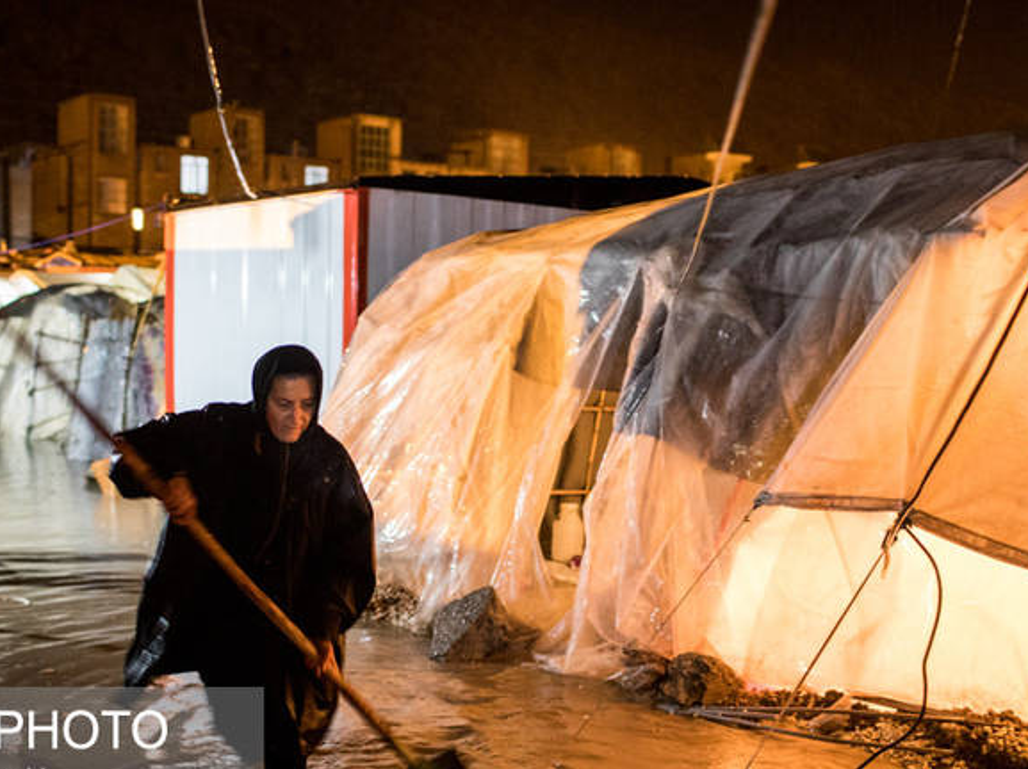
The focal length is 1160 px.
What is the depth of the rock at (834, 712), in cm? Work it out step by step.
Opposite edges: (815, 734), (853, 698)
Physical size ≈ 24.5 cm
Size in pixels = √((853 − 815)² + (734 − 698)²) = 52 px
Depth = focal length × physical size / size in pixels = 1160 × 24.5 / 52 = 546.5 cm
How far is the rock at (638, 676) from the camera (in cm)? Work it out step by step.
Opposite edges: (610, 681), (666, 672)
Physical size ≈ 28.8 cm
Size in pixels = √((666 − 610)² + (681 − 672)²) = 57 px
Depth = focal length × physical size / size in pixels = 1160 × 28.8 / 57 = 586.1 cm
